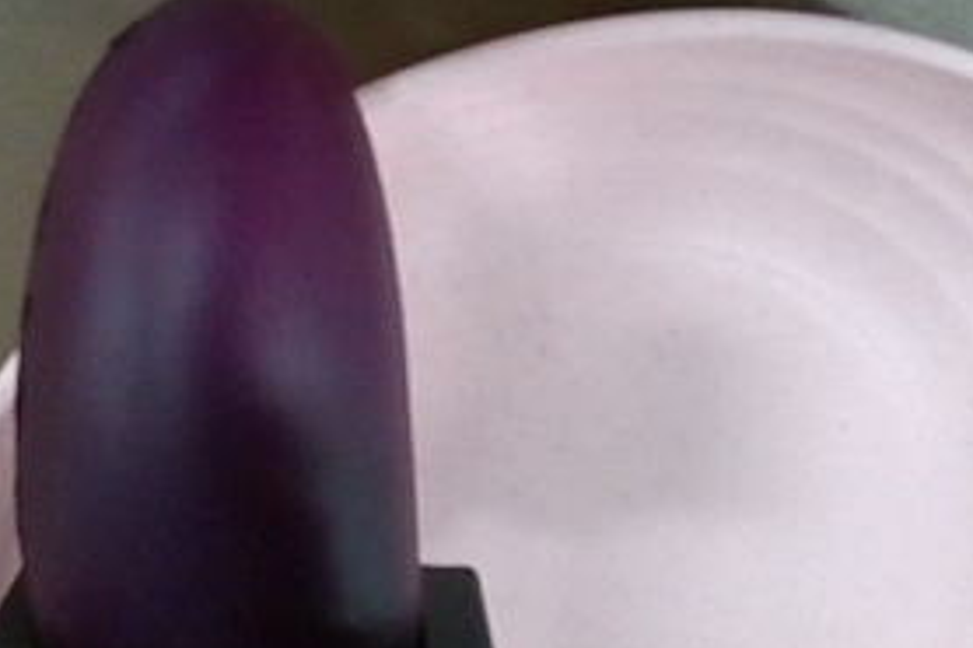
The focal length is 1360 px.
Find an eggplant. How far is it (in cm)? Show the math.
Position in the image: (222, 478)
Endpoints: (20, 512), (411, 485)
Span in pixels = sqrt((411 - 20)^2 + (512 - 485)^2) = 392 px
Physical span ≈ 3.6 cm
Depth = focal length * physical span / span in pixels = 1360 * 3.6 / 392 = 12.5 cm
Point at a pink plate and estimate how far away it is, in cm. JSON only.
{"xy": [852, 411], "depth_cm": 20.2}
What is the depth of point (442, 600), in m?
0.148
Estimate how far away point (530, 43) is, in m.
0.149
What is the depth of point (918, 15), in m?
0.185
